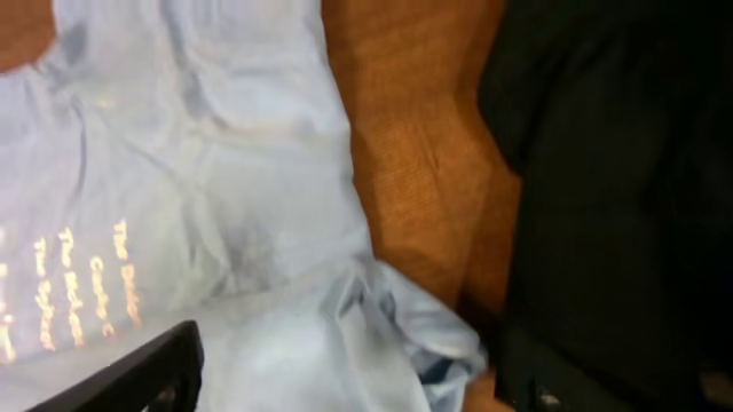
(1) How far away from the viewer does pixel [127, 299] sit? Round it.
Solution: 0.21 meters
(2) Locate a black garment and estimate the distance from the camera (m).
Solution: [620, 196], 0.14 meters
